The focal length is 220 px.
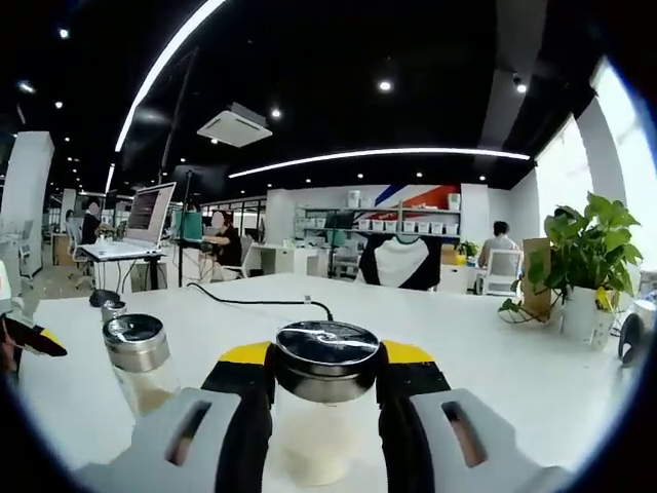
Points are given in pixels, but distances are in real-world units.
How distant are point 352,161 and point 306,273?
2.941m

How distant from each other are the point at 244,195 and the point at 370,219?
3403 mm

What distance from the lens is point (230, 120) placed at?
7.932 feet

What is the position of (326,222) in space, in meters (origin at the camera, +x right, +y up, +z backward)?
(0.010, 0.456, -4.159)

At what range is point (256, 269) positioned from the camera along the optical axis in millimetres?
4059

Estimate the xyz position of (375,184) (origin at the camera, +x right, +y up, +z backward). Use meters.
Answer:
(1.259, 1.594, -5.355)

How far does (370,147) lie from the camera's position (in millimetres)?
4031

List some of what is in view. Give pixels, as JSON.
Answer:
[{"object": "potted plant", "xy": [585, 257]}, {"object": "seasoning bottle", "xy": [313, 437]}, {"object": "black cable", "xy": [267, 301]}]

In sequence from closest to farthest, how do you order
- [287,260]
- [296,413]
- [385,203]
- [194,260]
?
[296,413], [194,260], [287,260], [385,203]

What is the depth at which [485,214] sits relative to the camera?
3.865 meters

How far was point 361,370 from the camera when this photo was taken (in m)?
0.081

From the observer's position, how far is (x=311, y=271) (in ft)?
12.702

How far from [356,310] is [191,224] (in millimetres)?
1677

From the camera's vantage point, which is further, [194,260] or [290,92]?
[290,92]

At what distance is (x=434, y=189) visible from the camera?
4597mm

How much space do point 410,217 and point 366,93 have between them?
3079 millimetres

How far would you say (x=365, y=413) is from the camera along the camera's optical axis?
190 mm

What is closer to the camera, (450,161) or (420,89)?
(420,89)
